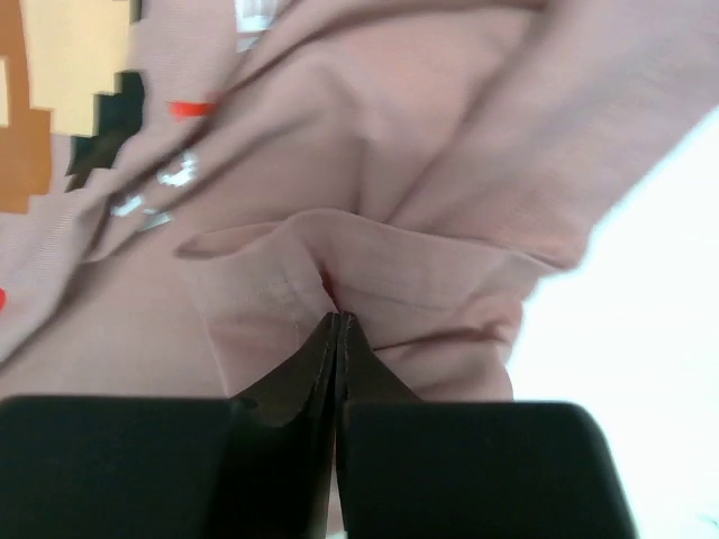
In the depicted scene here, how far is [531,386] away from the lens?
188 millimetres

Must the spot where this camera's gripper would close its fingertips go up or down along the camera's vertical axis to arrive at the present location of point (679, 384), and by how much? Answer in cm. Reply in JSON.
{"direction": "down", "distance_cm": 3.2}

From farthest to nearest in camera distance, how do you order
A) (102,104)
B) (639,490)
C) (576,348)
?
(639,490) > (576,348) > (102,104)

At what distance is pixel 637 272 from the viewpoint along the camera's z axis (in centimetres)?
17.3

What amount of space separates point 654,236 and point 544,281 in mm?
46

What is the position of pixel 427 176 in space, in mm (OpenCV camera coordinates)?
(23, -34, 150)

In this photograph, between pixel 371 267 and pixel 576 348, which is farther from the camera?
pixel 576 348

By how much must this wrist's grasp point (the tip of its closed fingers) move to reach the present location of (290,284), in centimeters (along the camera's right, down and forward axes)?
(-1.8, -1.4, 0.3)

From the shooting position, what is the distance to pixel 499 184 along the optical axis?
14.8 centimetres

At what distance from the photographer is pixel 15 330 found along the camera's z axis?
0.153 m

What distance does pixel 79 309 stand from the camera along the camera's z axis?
162 millimetres

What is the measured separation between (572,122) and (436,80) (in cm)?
4.7

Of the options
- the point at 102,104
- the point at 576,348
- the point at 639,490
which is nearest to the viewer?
the point at 102,104

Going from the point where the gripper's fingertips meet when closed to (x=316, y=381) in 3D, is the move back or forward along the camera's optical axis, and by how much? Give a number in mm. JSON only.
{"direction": "back", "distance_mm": 61}

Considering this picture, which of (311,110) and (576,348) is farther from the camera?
(576,348)

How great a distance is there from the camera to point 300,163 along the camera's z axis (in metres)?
0.150

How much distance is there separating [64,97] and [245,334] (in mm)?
96

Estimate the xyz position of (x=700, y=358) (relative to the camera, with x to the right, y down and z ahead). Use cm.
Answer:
(14.8, 3.6, 18.9)

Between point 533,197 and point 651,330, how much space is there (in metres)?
0.087

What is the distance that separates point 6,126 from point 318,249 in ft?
0.350

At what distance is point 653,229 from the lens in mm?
168

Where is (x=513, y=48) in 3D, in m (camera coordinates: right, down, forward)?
(0.050, -0.074, 0.142)

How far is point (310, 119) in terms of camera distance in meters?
0.144

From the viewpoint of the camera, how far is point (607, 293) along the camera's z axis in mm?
176

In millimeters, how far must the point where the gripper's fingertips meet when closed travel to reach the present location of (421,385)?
38

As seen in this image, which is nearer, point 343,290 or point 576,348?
point 343,290
